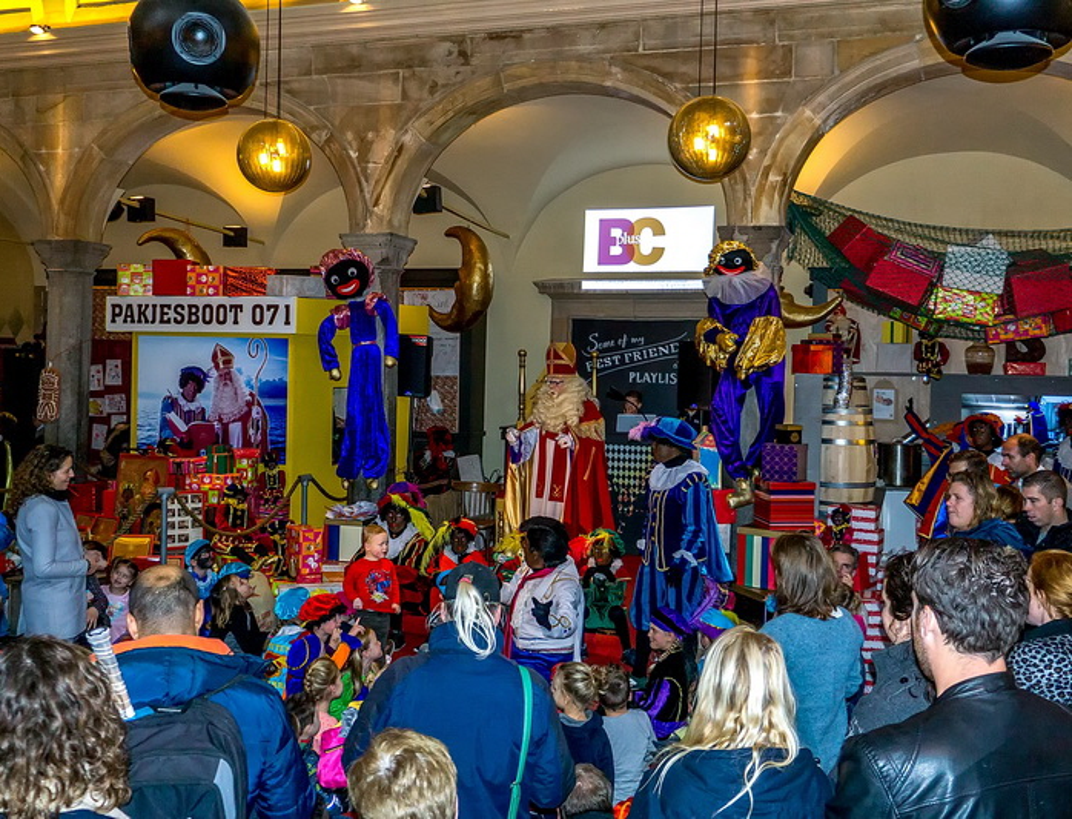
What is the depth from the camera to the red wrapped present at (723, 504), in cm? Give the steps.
Edges: (721, 489), (727, 524)
True size across the view ≈ 24.4 cm
Apparent size = √((727 - 721)² + (524 - 489)²) = 36 px
Focal length ≈ 1170 px
Distance from the camera = focal length · true size / apparent size = 1170 · 24.4 / 36 = 793.0 cm
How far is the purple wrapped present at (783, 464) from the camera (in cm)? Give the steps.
Edges: (760, 462), (807, 462)
True size across the view ≈ 31.8 cm
Apparent size = 807 - 760 = 47 px
Distance from the camera = focal length · true size / apparent size = 1170 · 31.8 / 47 = 791.6 cm
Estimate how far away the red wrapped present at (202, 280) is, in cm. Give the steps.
Edges: (186, 280), (223, 280)
True size across the view ≈ 32.7 cm
Apparent size = 223 - 186 = 37 px
Distance from the camera = focal length · true size / apparent size = 1170 · 32.7 / 37 = 1034.0 cm
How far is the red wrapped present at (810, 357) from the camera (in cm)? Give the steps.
Edges: (791, 358), (834, 358)
True size across the view ≈ 32.5 cm
Apparent size = 834 - 791 = 43 px
Distance from the camera = focal length · true size / apparent size = 1170 · 32.5 / 43 = 884.3 cm
